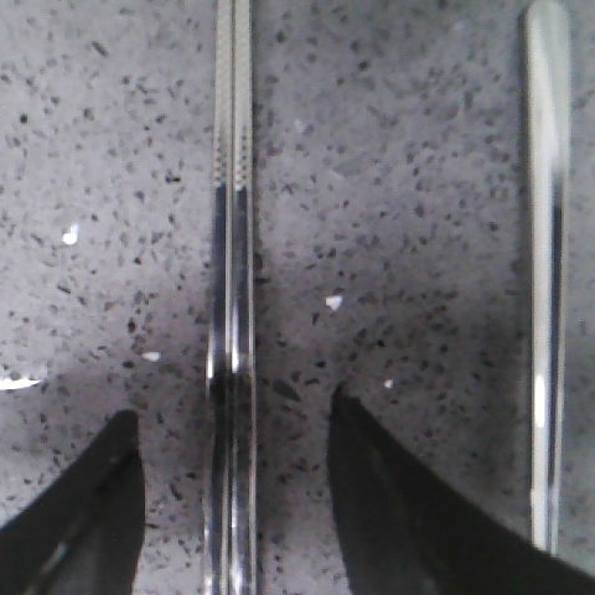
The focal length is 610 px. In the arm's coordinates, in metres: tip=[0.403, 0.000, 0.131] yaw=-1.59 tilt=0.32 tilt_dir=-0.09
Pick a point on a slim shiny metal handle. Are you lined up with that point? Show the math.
Slim shiny metal handle: at (547, 37)
Spot straight below the gripper: (238, 425)
Error right in the image ≈ 0.067 m
Error up in the image ≈ 0.082 m
Image right, in the arm's axes = (cos(yaw), sin(yaw)) = (cos(-1.59), sin(-1.59)) = (-0.019, -1.000)
Image up, in the arm's axes = (-sin(yaw), cos(yaw)) = (1.000, -0.019)
Move = error right * image right + error up * image up = 0.067 * (-0.019, -1.000) + 0.082 * (1.000, -0.019) = (0.081, -0.069) m
New position = tip + move = (0.403, 0.000) + (0.081, -0.069) = (0.484, -0.069) m
Length of the move = sqrt(0.081^2 + (-0.069)^2) = 0.106 m
Lined up (within 0.02 m)? 0.106 >= 0.02, so no
